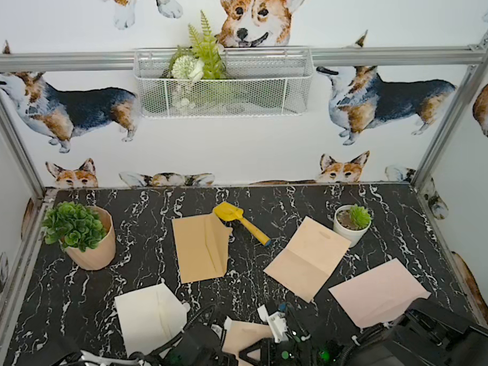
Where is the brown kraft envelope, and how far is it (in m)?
(202, 241), 1.105 m
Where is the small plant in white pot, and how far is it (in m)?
(353, 221), 1.027 m
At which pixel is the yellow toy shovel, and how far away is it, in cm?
(229, 213), 115.1 cm
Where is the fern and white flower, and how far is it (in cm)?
(195, 63), 83.3 cm
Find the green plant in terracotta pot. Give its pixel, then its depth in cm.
(88, 233), 92.9 cm
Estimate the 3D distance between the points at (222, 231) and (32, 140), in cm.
59.4
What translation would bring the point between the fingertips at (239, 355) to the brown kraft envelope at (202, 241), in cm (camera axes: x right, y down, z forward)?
-8.8, -24.5, 20.5
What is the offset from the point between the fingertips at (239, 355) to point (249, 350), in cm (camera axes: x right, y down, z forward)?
2.2, -1.9, -2.3
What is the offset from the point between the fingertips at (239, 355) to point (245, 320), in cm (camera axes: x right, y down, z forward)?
1.9, -6.5, 5.9
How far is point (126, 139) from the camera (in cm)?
114.2
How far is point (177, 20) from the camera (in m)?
0.896
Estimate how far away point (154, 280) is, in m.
1.029
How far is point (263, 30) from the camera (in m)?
0.918
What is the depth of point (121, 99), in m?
1.047
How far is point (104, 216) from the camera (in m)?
1.031
